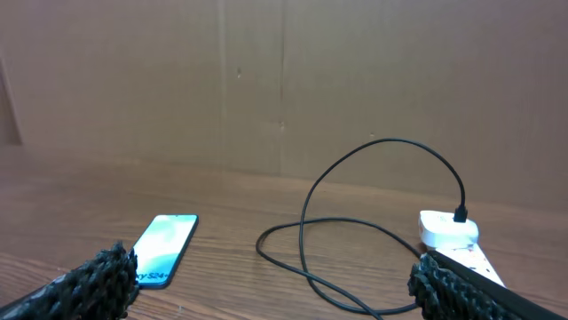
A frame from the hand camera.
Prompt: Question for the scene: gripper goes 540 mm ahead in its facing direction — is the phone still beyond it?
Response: Nope.

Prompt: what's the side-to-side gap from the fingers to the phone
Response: Left by 177 mm.

